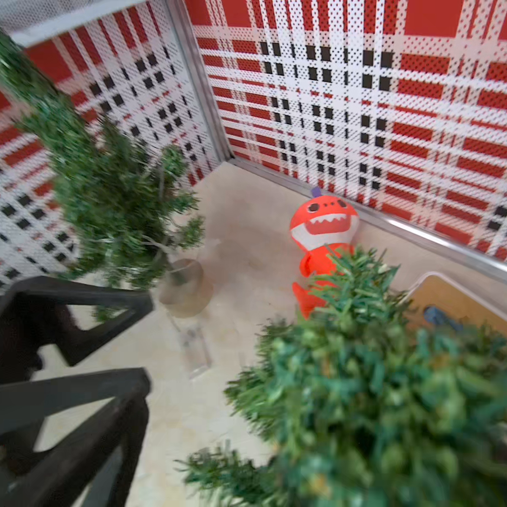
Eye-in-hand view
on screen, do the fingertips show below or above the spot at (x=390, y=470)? Above
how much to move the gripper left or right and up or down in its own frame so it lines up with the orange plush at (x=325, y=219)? 0.083 metres to the right, 0.090 metres down
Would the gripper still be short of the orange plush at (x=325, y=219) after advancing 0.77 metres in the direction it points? No
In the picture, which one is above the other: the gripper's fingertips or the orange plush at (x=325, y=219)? The orange plush at (x=325, y=219)
